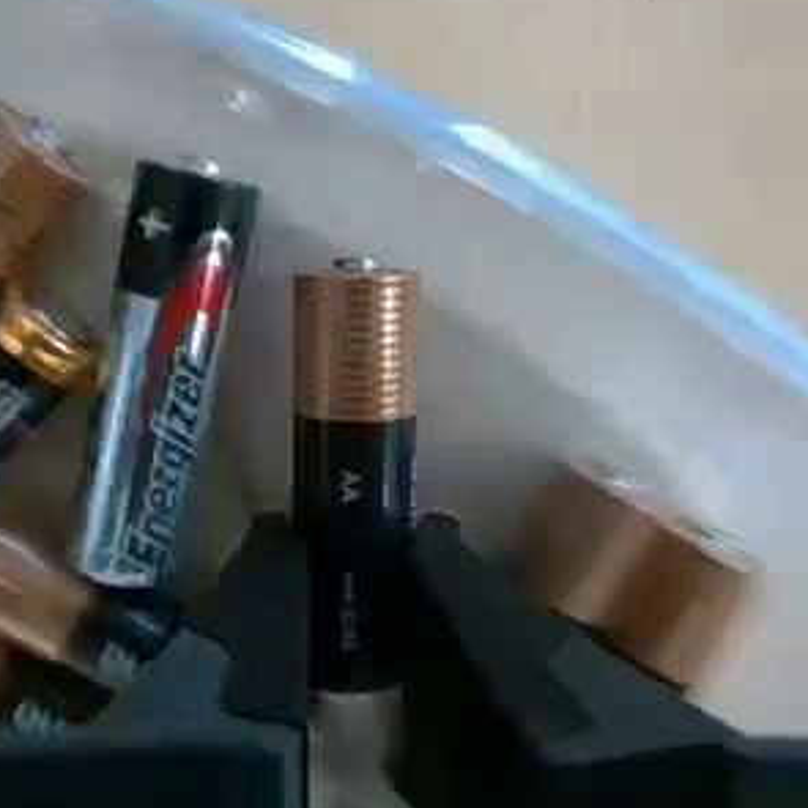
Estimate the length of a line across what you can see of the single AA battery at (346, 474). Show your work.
Actual size ≈ 1.3 cm
Endpoints: (292, 474), (415, 476)
Size in the image = √((415 − 292)² + (476 − 474)²) = 123 px
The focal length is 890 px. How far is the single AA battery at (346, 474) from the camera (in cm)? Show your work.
Depth = focal length × actual size ÷ size in the image = 890 × 1.3 ÷ 123 = 9.4 cm
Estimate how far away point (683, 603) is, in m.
0.100
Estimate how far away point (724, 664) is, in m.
0.120
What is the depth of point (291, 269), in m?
0.109
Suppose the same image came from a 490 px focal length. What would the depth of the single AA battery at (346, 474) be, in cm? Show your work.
Depth = focal length × actual size ÷ size in the image = 490 × 1.3 ÷ 123 = 5.2 cm
